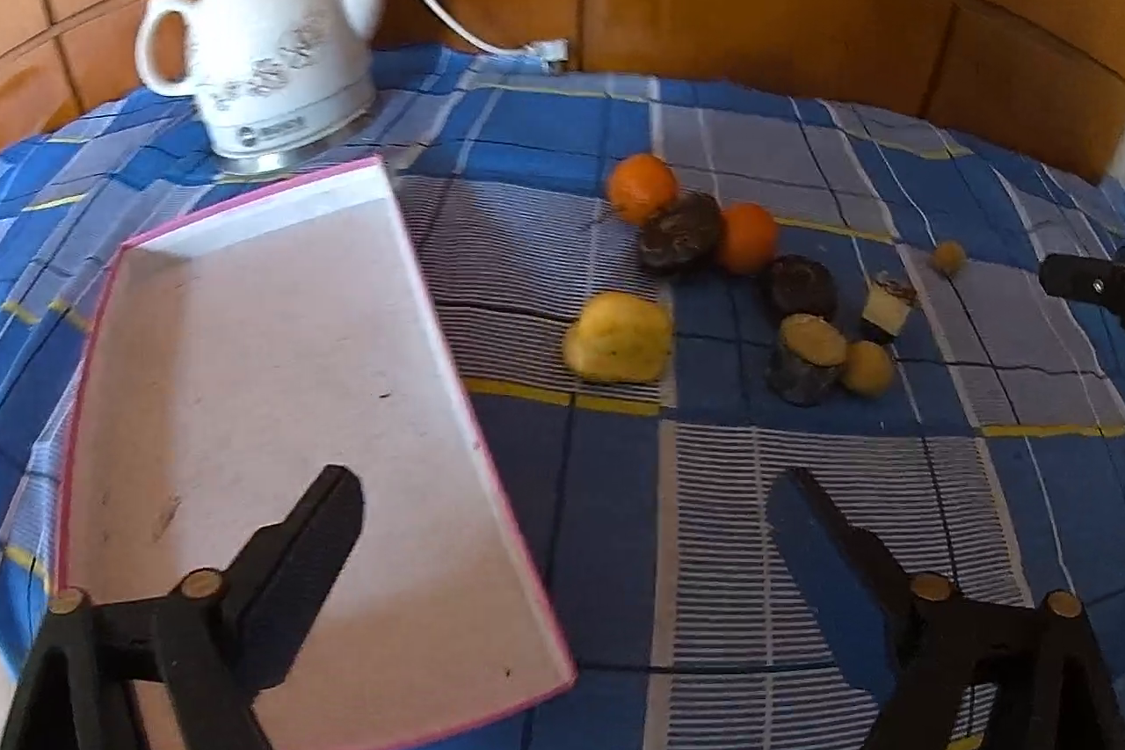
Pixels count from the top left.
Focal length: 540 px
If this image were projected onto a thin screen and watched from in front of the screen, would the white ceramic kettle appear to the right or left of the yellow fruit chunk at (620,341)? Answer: left
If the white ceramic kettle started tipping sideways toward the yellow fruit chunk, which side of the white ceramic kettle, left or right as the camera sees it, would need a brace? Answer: right
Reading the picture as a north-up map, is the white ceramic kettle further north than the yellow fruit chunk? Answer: yes
